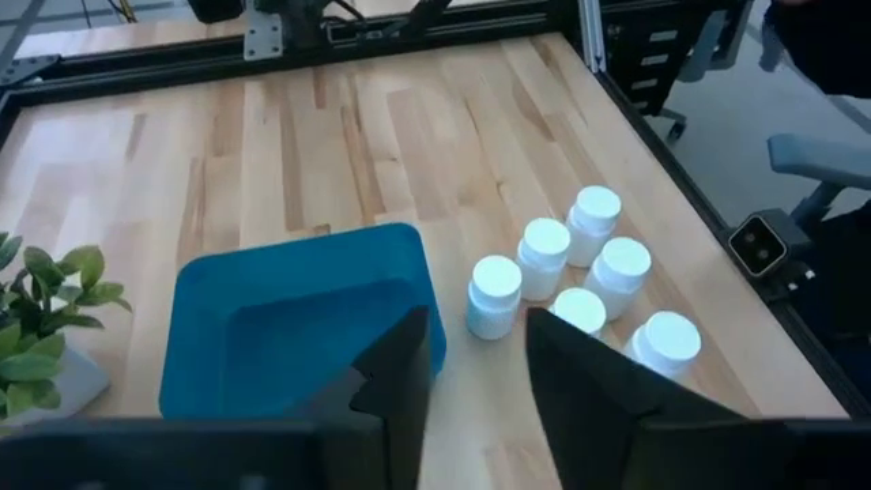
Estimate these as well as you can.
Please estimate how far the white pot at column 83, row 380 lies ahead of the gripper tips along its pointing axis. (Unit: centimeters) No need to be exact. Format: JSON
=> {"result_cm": 17}
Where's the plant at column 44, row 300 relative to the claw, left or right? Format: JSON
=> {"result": "left"}
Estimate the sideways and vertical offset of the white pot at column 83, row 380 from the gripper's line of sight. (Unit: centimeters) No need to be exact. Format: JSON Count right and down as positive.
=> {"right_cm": -27, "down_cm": 14}
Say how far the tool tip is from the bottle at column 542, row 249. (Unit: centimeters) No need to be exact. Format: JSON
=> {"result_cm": 26}
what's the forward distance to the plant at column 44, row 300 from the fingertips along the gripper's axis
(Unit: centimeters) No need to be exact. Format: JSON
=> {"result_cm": 16}
